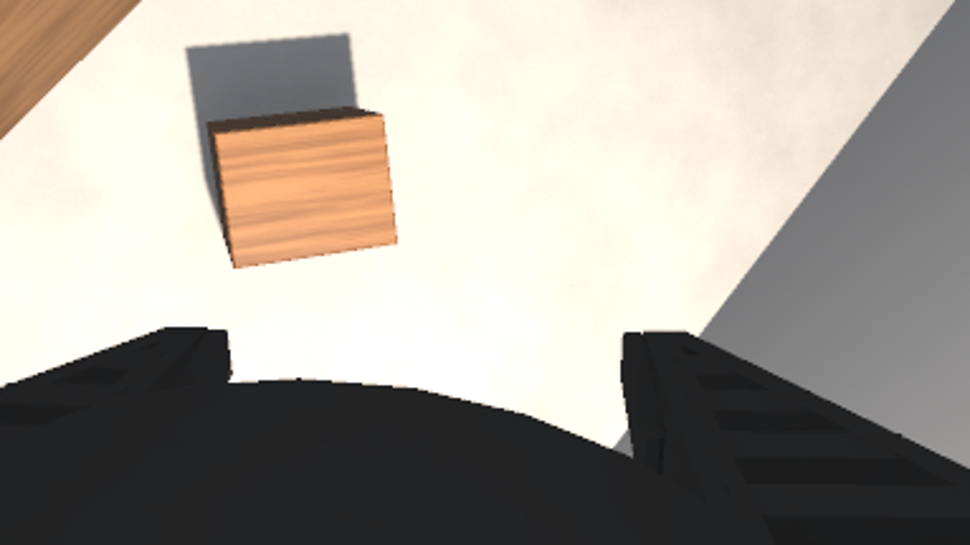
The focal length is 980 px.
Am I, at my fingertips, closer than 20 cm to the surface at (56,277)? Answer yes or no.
No.
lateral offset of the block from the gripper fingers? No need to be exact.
Roughly 7 cm left for the block.
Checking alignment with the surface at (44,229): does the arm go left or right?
Left, no doubt.
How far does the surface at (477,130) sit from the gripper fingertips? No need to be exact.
36 cm, roughly.
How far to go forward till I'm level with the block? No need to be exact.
The block: 25 cm.
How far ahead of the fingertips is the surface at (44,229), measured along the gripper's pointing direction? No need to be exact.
Approximately 28 cm.
